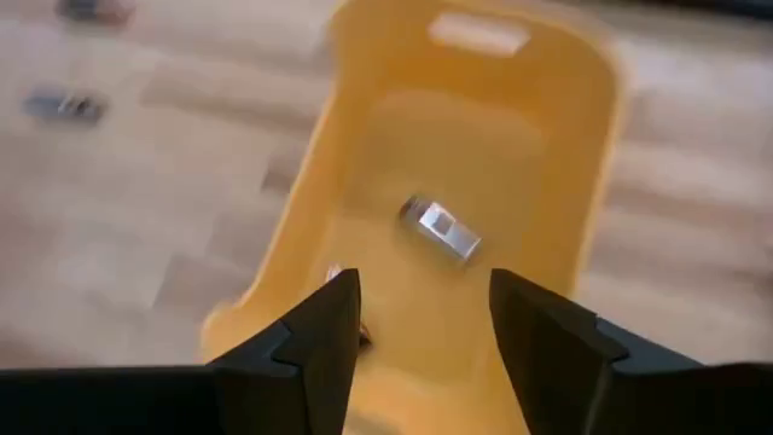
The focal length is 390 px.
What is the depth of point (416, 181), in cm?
25.1
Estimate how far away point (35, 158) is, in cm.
28.7
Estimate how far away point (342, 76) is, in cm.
21.6
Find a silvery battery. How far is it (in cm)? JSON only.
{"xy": [425, 215], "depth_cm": 24.5}
